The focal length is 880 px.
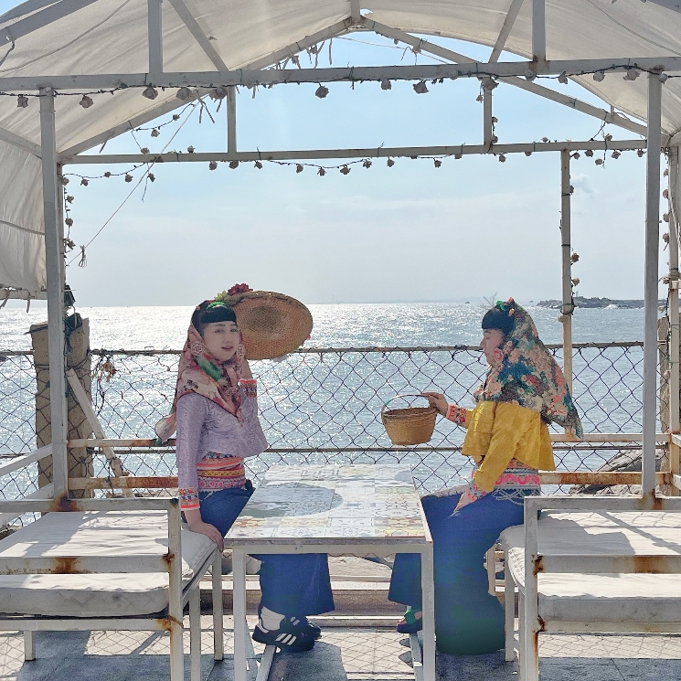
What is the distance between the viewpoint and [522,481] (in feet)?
12.5

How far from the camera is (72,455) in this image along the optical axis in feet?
14.9

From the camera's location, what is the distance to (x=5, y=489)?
18.7 m

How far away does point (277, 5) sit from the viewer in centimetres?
399

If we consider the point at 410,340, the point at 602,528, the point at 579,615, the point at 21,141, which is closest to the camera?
the point at 579,615

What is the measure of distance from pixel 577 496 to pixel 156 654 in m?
2.08

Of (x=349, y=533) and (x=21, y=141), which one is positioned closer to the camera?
(x=349, y=533)

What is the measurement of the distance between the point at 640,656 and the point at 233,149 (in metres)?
3.09

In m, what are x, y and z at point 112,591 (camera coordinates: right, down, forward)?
(-0.72, 0.80, 2.79)

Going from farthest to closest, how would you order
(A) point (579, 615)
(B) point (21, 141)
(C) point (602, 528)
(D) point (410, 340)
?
(D) point (410, 340) > (B) point (21, 141) > (C) point (602, 528) > (A) point (579, 615)

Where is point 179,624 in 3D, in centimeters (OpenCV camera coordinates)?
(-52, 92, 285)

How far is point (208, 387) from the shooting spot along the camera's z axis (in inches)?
146

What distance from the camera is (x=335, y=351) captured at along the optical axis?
492 cm

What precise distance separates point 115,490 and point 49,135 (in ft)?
5.97

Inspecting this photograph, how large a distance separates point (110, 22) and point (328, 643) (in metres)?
2.93

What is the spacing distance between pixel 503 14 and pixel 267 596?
2838 millimetres

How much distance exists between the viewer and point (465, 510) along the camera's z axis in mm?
3831

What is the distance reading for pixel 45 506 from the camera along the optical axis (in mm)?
3146

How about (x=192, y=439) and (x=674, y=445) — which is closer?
(x=192, y=439)

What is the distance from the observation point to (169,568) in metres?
2.81

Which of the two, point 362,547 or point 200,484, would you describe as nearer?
point 362,547

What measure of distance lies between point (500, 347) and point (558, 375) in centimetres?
30

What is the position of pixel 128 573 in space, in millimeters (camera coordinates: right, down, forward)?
(-729, 801, 3022)
